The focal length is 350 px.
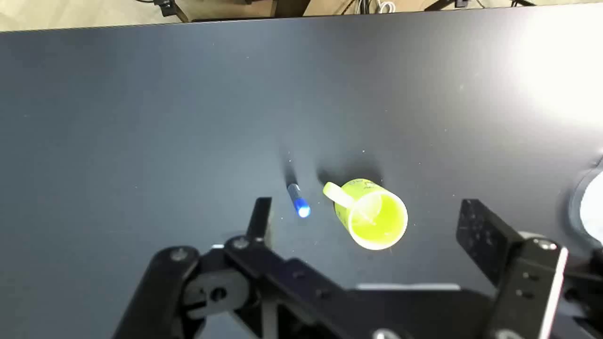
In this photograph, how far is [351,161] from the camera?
1.849 feet

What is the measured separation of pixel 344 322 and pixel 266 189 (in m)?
0.48

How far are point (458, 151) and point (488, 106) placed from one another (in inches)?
3.55

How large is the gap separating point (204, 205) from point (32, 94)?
0.917 ft

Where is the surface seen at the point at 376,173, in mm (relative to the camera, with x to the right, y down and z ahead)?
(121, 4, 574)

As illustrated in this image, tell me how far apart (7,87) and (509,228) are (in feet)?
2.00

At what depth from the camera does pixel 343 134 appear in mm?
553

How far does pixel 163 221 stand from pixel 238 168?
0.14 meters

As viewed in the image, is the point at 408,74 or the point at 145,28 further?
the point at 408,74

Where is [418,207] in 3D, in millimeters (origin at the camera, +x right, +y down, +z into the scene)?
(199, 63, 596)

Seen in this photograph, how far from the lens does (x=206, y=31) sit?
1.630 feet

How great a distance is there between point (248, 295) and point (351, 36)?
48.9 cm

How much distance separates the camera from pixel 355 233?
1.736 ft

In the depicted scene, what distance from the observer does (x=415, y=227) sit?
60.2cm

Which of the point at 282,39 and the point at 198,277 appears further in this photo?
the point at 282,39

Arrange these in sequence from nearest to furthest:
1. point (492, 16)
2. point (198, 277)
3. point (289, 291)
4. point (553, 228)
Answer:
point (289, 291) → point (198, 277) → point (492, 16) → point (553, 228)

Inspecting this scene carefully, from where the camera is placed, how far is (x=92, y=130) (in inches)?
19.66

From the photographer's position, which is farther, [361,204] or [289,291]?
[361,204]

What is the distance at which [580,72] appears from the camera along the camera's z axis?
1.942ft

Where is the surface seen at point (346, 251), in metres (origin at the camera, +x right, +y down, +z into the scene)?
(0.073, 0.137, 0.592)

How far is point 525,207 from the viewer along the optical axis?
2.055 ft

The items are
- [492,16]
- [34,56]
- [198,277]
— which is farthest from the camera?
[492,16]

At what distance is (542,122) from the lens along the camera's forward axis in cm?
59.9
